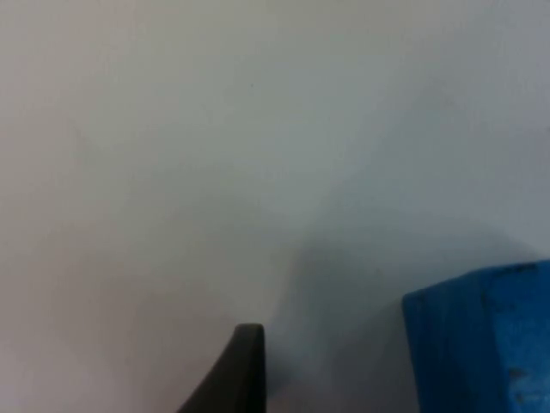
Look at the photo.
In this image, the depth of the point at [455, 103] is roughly 141 millimeters.
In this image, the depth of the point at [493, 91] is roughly 142 millimeters.
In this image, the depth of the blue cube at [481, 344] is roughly 79 millimeters.
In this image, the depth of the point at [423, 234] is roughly 132 millimeters.
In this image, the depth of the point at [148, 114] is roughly 141 millimeters.
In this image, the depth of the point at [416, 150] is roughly 138 millimeters.
